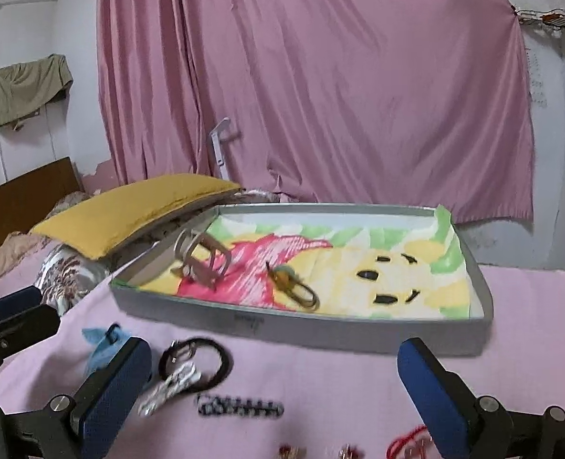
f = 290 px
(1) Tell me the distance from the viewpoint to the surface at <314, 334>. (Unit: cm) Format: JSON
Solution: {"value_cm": 20.0}
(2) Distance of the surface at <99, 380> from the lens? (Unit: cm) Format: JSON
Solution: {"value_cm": 6.8}
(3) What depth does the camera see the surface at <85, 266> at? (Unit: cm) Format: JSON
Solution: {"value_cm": 58.3}
